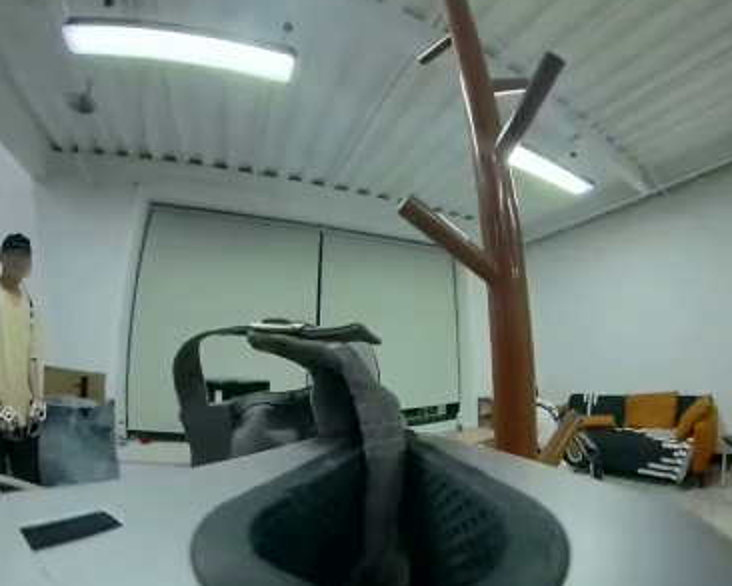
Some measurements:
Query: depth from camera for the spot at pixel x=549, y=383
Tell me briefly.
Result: Around 4.12m.
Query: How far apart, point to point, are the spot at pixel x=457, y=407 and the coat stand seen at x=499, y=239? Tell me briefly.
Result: My estimate is 4.93m.
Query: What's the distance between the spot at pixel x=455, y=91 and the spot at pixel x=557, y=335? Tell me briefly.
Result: I'd say 3.74m.
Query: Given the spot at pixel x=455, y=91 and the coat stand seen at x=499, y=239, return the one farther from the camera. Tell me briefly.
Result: The spot at pixel x=455, y=91 lies farther out.
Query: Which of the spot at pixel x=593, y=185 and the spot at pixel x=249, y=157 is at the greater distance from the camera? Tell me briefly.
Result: The spot at pixel x=249, y=157 lies farther out.
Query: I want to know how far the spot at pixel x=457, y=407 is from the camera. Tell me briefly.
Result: Around 4.59m.
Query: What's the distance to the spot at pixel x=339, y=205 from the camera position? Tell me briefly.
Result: About 3.77m.
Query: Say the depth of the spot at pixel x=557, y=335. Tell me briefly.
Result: Close to 4.08m.
